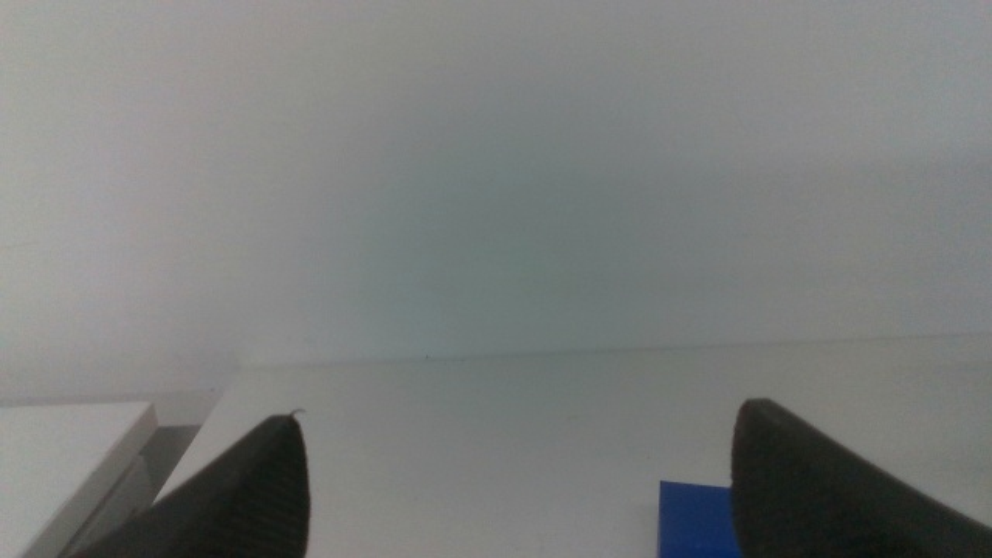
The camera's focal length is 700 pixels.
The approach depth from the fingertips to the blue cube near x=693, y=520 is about 0.189 meters.
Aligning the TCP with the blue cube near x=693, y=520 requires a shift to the right.
